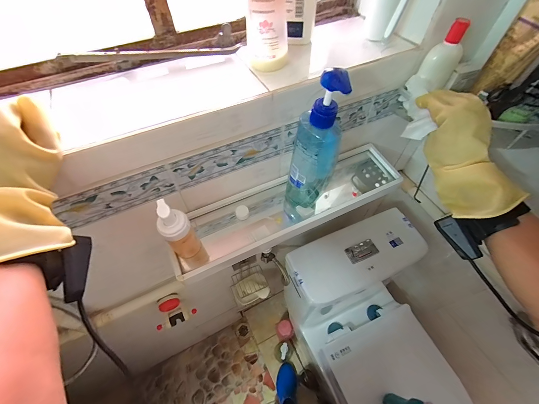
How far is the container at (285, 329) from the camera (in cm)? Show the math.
Endpoints: (284, 319), (284, 340)
True span ≈ 10.0 cm
Apparent span = 340 − 319 = 21 px
Focal length ≈ 250 px
Distance = focal length × true span / apparent span = 250 × 10.0 / 21 = 119.0 cm
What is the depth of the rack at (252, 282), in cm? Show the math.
Endpoints: (238, 262), (256, 303)
True span ≈ 14.8 cm
Apparent span = √((256 − 238)² + (303 − 262)²) = 45 px
Distance = focal length × true span / apparent span = 250 × 14.8 / 45 = 82.2 cm
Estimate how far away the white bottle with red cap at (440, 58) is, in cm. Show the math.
Endpoints: (470, 20), (427, 88)
True span ≈ 14.1 cm
Apparent span = √((470 − 427)² + (88 − 20)²) = 80 px
Distance = focal length × true span / apparent span = 250 × 14.1 / 80 = 44.1 cm
